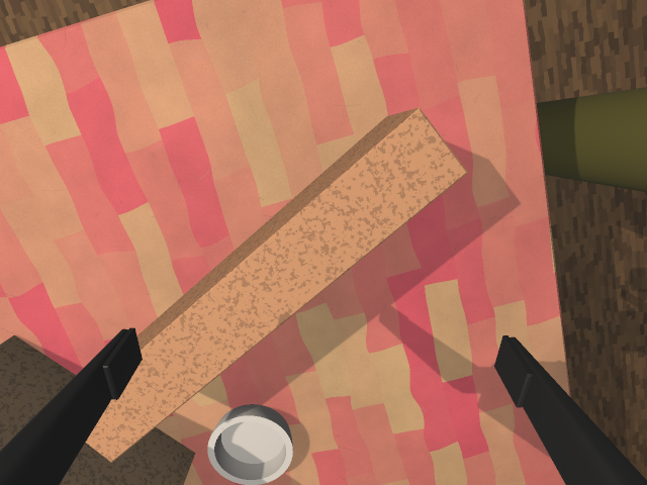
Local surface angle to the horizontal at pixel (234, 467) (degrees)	81 deg
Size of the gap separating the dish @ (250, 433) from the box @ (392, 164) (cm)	4.6 cm
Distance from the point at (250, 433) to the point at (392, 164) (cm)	21.7 cm
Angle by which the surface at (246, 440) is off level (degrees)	0 deg
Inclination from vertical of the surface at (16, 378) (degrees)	0 deg
